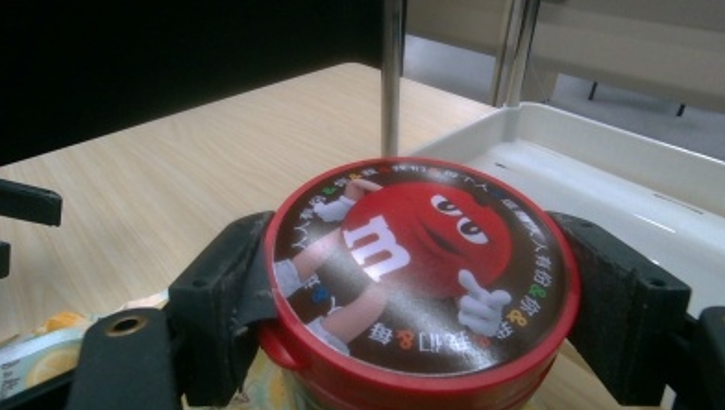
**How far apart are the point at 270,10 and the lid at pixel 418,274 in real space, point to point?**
34.8in

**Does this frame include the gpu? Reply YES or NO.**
NO

